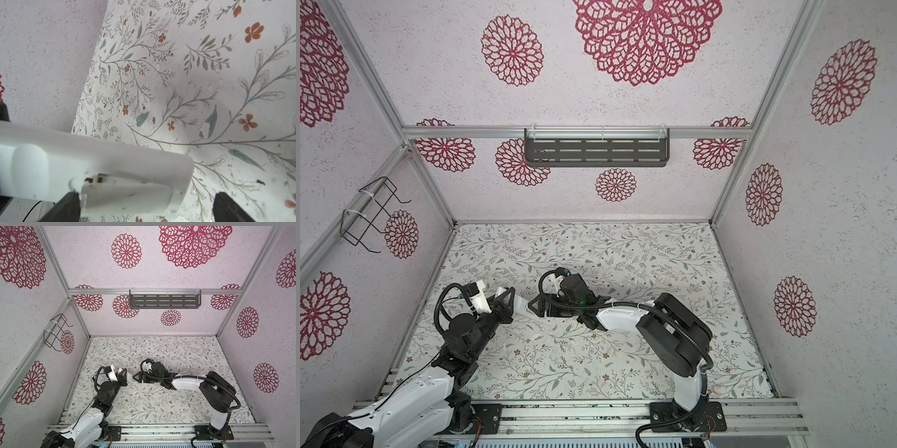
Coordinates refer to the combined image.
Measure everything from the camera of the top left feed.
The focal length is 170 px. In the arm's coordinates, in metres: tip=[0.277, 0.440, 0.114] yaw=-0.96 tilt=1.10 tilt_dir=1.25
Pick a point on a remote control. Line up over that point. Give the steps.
Remote control: pixel (92, 166)
Where the gripper would land: (171, 197)
Error right in the image: about -0.023 m
Error up in the image: about 0.018 m
Image right, in the arm's axes = (cos(yaw), sin(yaw)) = (cos(-0.96), sin(-0.96)) = (0.574, -0.819)
Image up, in the arm's axes = (-sin(yaw), cos(yaw)) = (0.819, 0.574)
Move = error right * image right + error up * image up = -0.023 * (0.574, -0.819) + 0.018 * (0.819, 0.574) = (0.002, 0.029) m
Target = tip + move = (0.277, 0.440) + (0.002, 0.029) = (0.279, 0.469) m
Length of the move = sqrt(0.002^2 + 0.029^2) = 0.029 m
Lined up already (within 0.02 m)? 0.029 >= 0.02, so no
